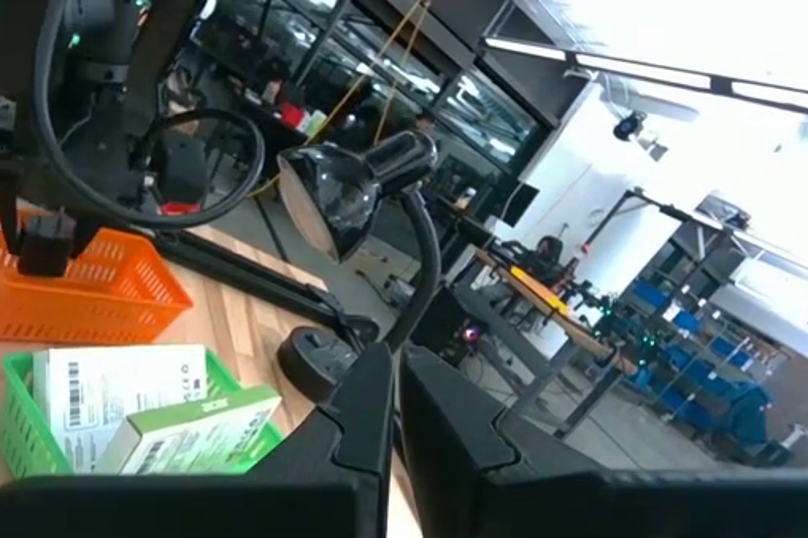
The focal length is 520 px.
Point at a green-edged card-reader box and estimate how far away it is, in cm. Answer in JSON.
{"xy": [180, 438], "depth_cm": 27.9}
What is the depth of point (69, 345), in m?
0.40
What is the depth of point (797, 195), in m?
3.59
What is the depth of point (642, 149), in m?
4.29
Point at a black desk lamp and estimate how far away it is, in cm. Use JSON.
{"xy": [338, 181], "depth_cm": 51.6}
